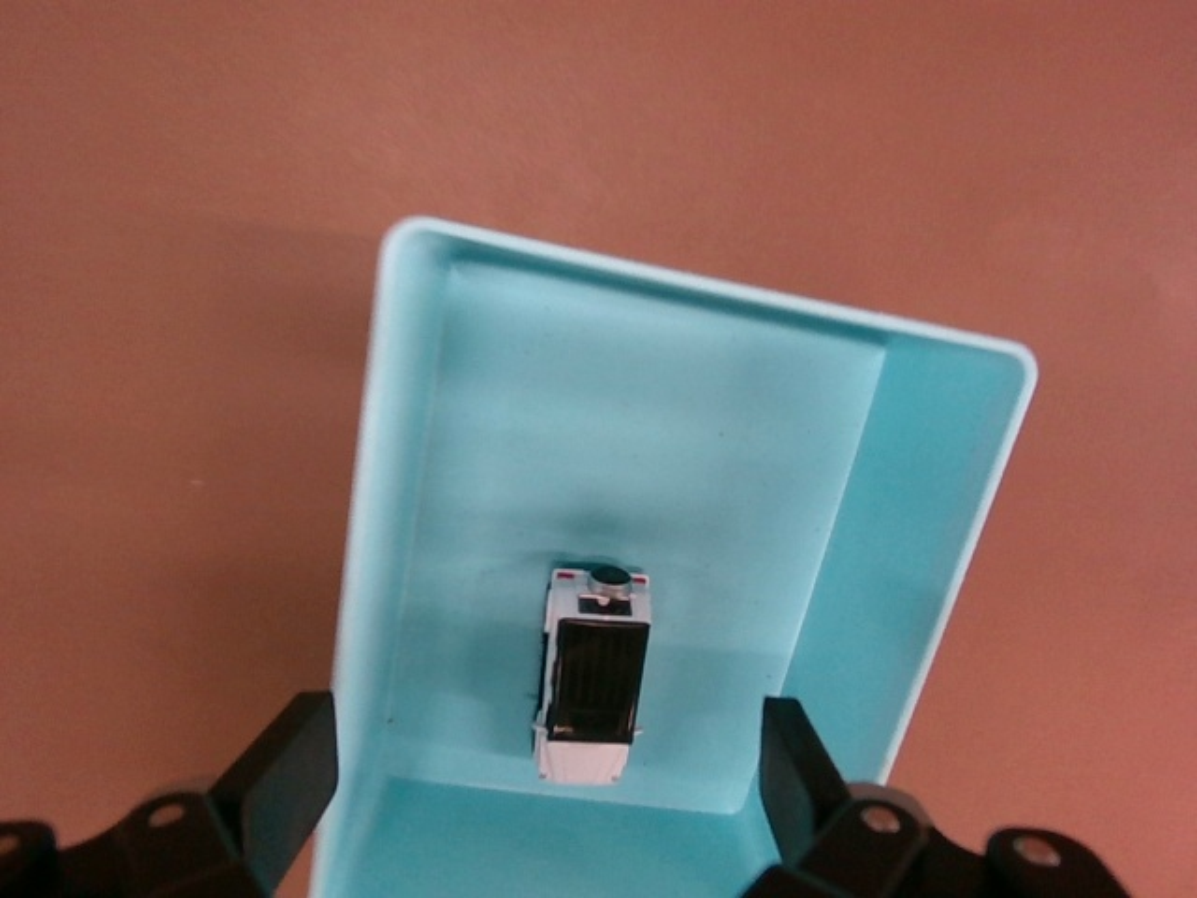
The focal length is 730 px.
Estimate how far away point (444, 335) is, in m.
0.341
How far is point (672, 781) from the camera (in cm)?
42.7
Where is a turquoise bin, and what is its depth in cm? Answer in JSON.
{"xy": [792, 457], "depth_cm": 37.1}
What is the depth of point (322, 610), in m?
0.381
